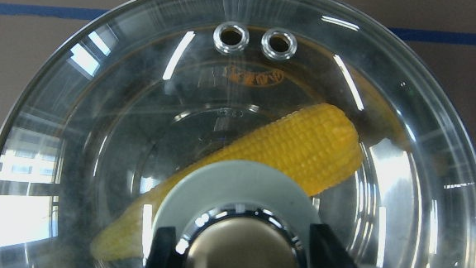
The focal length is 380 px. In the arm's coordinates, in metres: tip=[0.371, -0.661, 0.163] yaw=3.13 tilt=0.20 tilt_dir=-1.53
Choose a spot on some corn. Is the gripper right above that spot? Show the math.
Corn: at (311, 145)
Where the gripper would land: (242, 245)
Error right in the picture ≈ 0.046 m
Error up in the picture ≈ 0.041 m
Picture right, in the arm's axes = (cos(yaw), sin(yaw)) = (cos(3.13), sin(3.13)) = (-1.000, 0.012)
Picture up, in the arm's axes = (-sin(yaw), cos(yaw)) = (-0.012, -1.000)
Move = error right · picture right + error up · picture up = 0.046 · (-1.000, 0.012) + 0.041 · (-0.012, -1.000) = (-0.046, -0.040) m
Goal = tip + move = (0.371, -0.661) + (-0.046, -0.040) = (0.325, -0.701) m
Length of the move = √((-0.046)² + (-0.040)²) = 0.061 m
Lined up (within 0.02 m)? 0.061 ≥ 0.02, so no
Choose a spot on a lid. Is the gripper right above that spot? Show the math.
Lid: at (149, 75)
Where the gripper would land: (242, 245)
Error right in the picture ≈ -0.049 m
Error up in the picture ≈ 0.082 m
Picture right, in the arm's axes = (cos(yaw), sin(yaw)) = (cos(3.13), sin(3.13)) = (-1.000, 0.012)
Picture up, in the arm's axes = (-sin(yaw), cos(yaw)) = (-0.012, -1.000)
Move = error right · picture right + error up · picture up = -0.049 · (-1.000, 0.012) + 0.082 · (-0.012, -1.000) = (0.048, -0.083) m
Goal = tip + move = (0.371, -0.661) + (0.048, -0.083) = (0.419, -0.744) m
Length of the move = √(0.048² + (-0.083)²) = 0.096 m
Lined up (within 0.02 m)? 0.096 ≥ 0.02, so no
